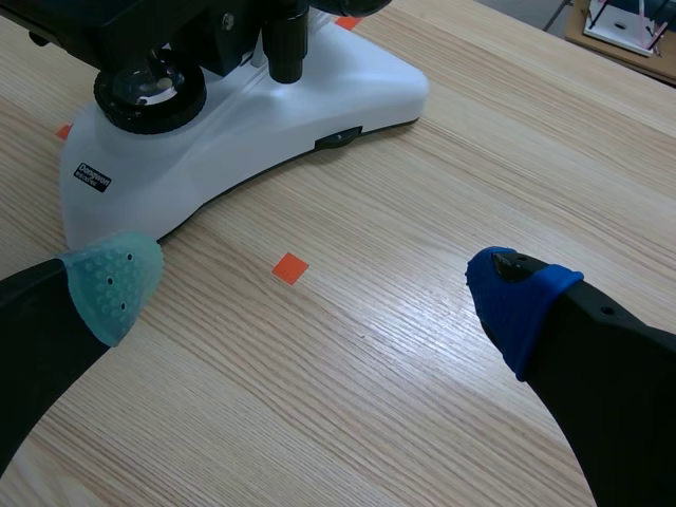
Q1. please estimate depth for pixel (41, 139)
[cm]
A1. About 32.5 cm

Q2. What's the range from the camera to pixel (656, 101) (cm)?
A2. About 41.6 cm

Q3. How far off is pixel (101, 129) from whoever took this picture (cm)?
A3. About 25.3 cm

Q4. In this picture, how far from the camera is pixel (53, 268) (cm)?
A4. About 8.4 cm

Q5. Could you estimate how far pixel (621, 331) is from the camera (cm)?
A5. About 7.0 cm

